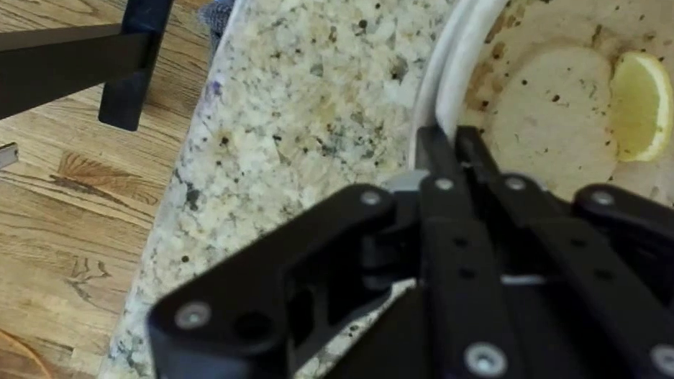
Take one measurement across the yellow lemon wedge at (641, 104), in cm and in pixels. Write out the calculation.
Physical span ≈ 4.8 cm
Edge pixels: (641, 52), (641, 161)
Span in pixels = 161 − 52 = 109 px
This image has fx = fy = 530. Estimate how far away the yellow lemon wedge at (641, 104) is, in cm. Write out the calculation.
Distance from the camera = focal length × physical span / span in pixels = 530 × 4.8 / 109 = 23.3 cm
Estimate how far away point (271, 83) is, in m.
0.264
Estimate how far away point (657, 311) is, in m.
0.077
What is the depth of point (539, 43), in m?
0.229
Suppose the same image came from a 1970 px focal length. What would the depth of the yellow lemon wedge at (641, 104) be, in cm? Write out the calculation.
Distance from the camera = focal length × physical span / span in pixels = 1970 × 4.8 / 109 = 86.8 cm
